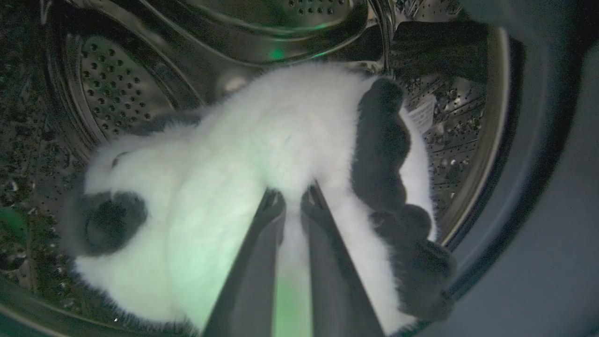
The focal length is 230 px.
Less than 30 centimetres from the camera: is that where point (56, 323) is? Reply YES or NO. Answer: YES
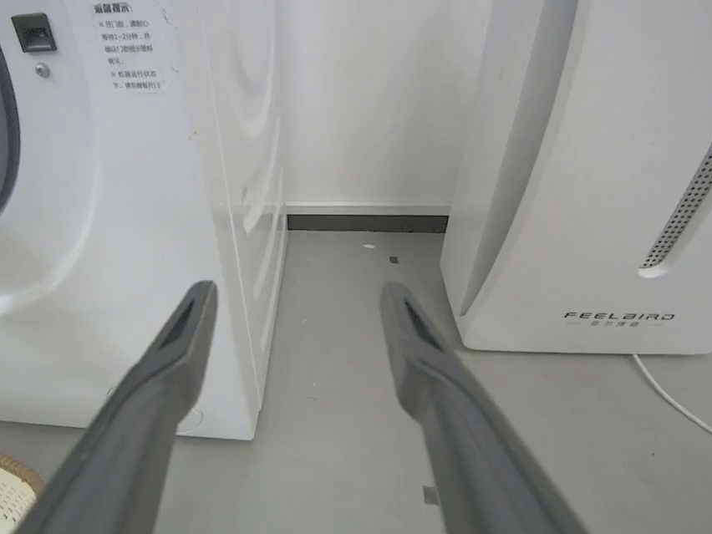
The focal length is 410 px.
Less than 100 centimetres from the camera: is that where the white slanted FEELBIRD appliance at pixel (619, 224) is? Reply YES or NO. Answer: YES
